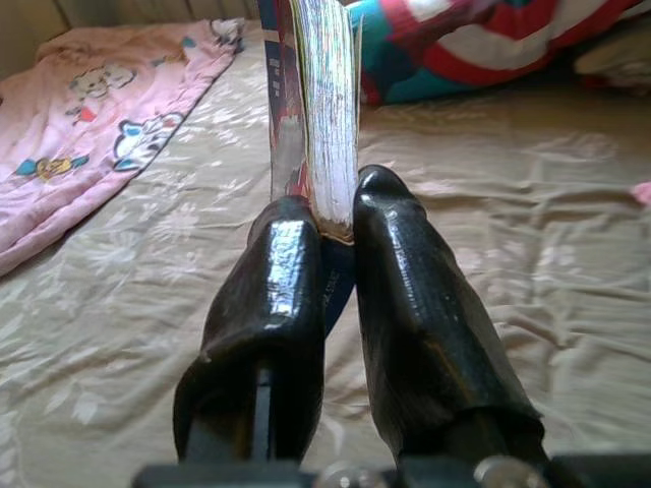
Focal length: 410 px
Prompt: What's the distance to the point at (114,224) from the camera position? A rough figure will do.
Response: 685 millimeters.

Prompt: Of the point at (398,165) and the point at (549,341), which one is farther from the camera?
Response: The point at (398,165).

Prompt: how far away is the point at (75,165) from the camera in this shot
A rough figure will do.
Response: 805 millimeters.

